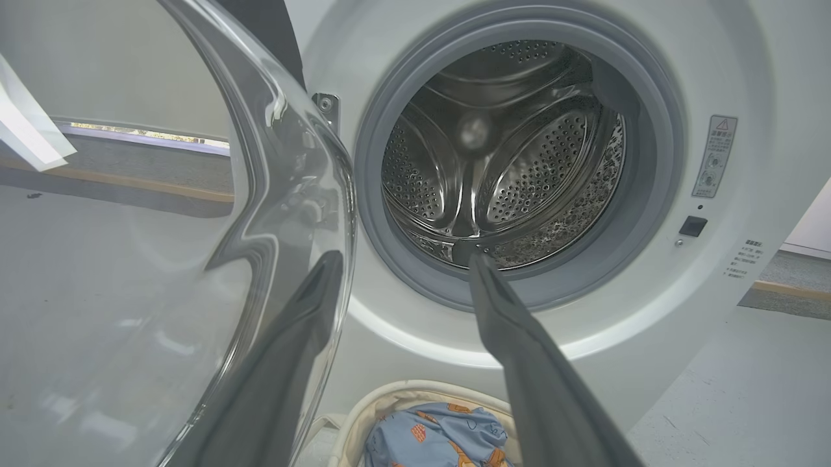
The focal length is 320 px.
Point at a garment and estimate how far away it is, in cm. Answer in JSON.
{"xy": [439, 433], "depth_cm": 39.7}
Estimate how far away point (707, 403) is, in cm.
72.6
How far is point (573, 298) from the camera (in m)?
0.396
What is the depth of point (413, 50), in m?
0.285
